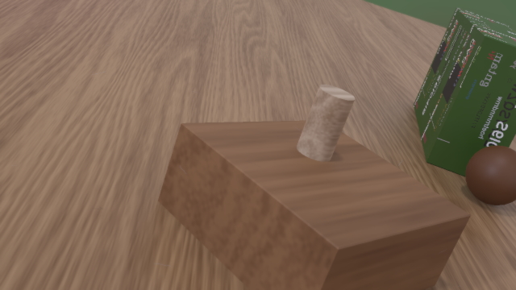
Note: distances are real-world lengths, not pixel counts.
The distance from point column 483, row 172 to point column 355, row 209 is 19.1 centimetres.
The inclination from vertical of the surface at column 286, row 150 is 90 degrees.
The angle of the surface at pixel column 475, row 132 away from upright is 0 degrees.
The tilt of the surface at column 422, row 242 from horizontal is 90 degrees.
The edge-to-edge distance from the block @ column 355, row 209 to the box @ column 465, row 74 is 14.7 centimetres.
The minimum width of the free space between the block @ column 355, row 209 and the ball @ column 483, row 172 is 12.2 centimetres.
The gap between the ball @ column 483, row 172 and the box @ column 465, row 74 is 1.6 centimetres.
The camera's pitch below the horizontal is 21 degrees.
